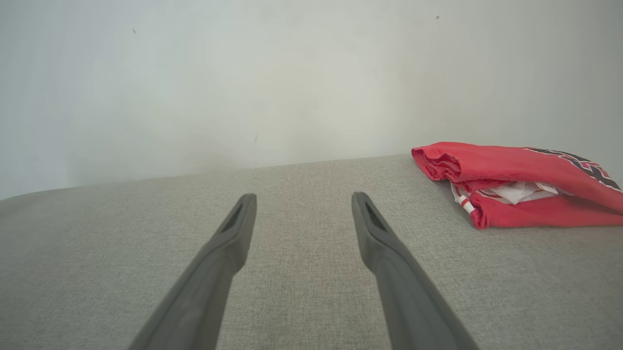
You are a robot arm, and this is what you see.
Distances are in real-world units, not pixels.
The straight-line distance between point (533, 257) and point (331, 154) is 42 cm.
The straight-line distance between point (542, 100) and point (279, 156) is 59 cm.
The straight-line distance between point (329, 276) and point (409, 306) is 14 cm.
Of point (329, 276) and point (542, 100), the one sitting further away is point (542, 100).
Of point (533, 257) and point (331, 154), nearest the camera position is point (533, 257).
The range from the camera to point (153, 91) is 49 cm.
